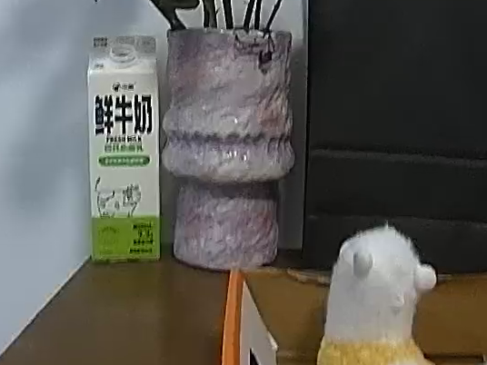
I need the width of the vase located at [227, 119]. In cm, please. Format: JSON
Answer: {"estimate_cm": 12.9}
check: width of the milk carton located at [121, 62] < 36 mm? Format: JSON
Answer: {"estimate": false}
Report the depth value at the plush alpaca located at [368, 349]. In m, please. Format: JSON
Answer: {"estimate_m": 0.377}
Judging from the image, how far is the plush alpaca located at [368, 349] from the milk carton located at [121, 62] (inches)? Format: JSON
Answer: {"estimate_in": 16.4}
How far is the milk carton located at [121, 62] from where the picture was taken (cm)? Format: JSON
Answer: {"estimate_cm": 68.0}
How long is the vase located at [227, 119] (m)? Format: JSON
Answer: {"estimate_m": 0.239}
